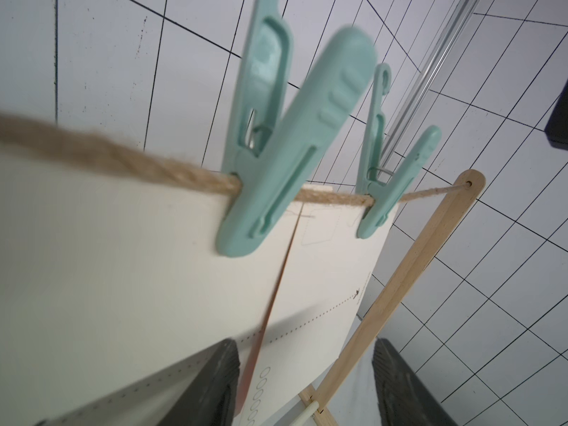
Prompt: Depth estimate for the surface at (503, 181), please. Measure in inches. Roughly is fine.
Response: 19 inches.

Prompt: The surface at (393, 59) and the surface at (343, 319): distance (inches)? Roughly is fine.
Response: 21 inches.

Prompt: Can you tell me whether the surface at (522, 40) or the surface at (343, 319) is closer to the camera?
Response: The surface at (343, 319).

Prompt: Give me the range from the camera to the surface at (329, 257). Measure in inches. Roughly is fine.
Response: 5 inches.

Prompt: Does the camera see the surface at (224, 342) from a shorter distance than the surface at (393, 59)? Answer yes or no.
Response: Yes.

Prompt: depth from camera for the surface at (429, 149)
Measure in inches. Roughly is fine.
Response: 4 inches.

